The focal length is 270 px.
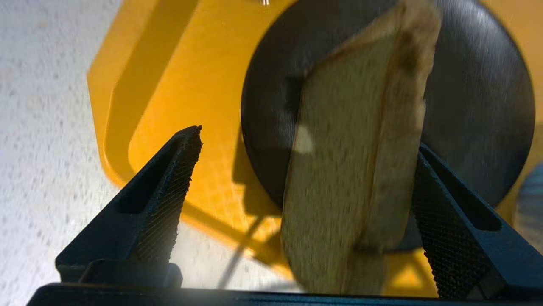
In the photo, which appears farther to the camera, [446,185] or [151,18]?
[151,18]

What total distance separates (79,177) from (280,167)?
17.4cm

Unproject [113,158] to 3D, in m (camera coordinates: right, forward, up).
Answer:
(-0.127, 0.218, -0.005)

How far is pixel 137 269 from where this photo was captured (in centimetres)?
6.2

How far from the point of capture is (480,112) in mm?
198

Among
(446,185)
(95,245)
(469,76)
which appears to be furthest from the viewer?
(469,76)

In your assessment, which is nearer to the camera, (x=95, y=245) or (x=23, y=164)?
(x=95, y=245)

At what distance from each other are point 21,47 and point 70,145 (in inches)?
3.79

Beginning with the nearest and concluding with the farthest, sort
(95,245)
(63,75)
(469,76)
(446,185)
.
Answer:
(95,245) → (446,185) → (469,76) → (63,75)

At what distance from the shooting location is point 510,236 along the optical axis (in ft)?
0.245

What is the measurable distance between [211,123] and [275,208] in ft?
0.284

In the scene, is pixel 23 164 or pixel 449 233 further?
pixel 23 164

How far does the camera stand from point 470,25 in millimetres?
196

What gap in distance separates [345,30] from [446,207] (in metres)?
0.160

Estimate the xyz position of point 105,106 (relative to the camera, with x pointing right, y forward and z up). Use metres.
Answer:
(-0.126, 0.206, 0.035)

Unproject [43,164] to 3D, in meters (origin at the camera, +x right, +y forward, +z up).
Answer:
(-0.197, 0.235, -0.010)

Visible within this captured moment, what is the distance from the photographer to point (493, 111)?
19.6 centimetres

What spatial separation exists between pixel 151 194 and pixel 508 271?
100 millimetres

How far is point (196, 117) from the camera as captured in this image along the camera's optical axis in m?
0.226

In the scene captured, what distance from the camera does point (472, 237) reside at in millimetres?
75

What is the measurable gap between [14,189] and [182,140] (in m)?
0.226

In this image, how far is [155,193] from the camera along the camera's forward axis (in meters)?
0.085

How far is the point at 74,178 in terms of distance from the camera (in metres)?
0.233
